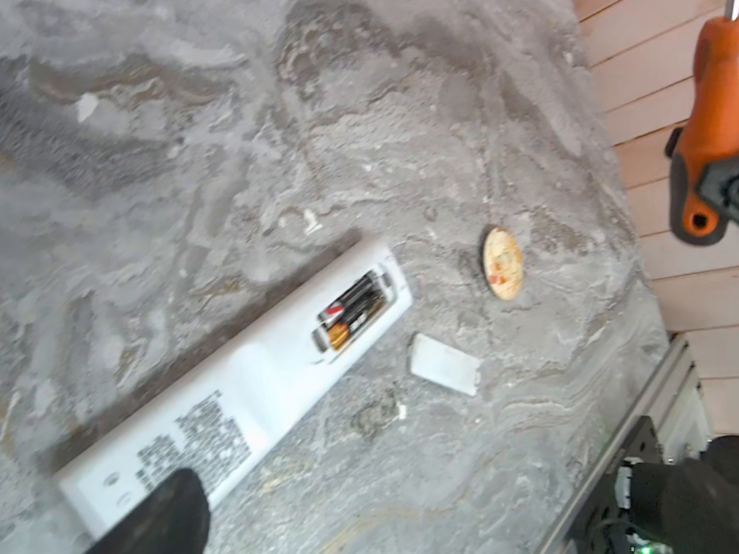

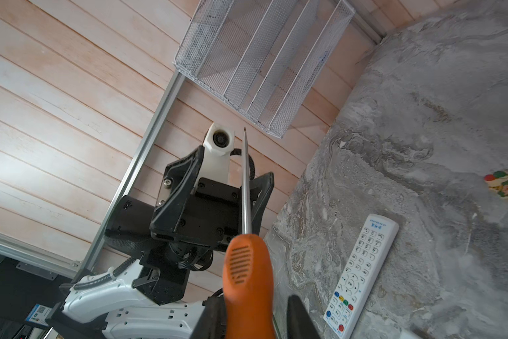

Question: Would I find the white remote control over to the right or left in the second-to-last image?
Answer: left

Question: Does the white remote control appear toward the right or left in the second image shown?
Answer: right

